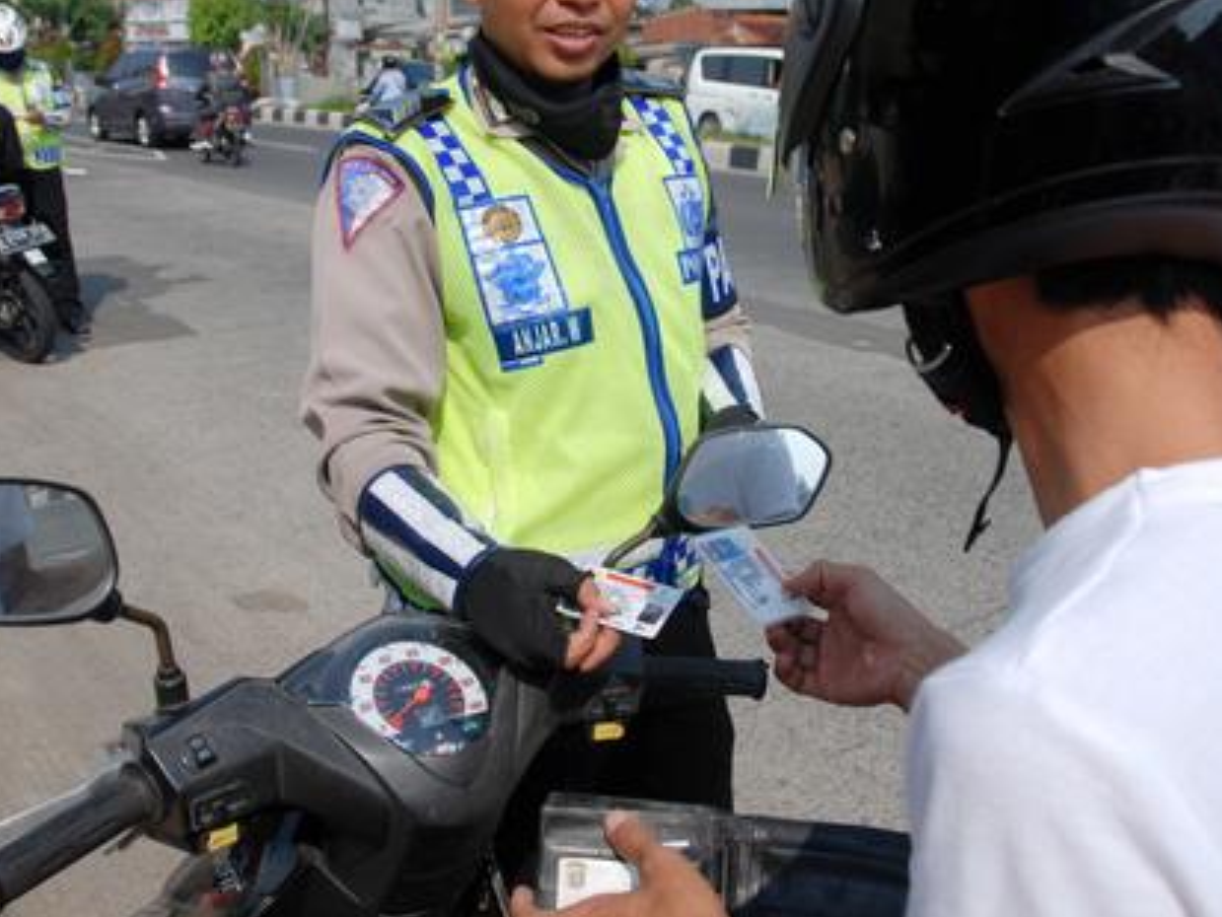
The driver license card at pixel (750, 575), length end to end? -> Looks like 81 mm.
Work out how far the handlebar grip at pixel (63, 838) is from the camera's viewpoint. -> 941 mm or so.
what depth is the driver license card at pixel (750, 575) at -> I'd say 1129 mm.
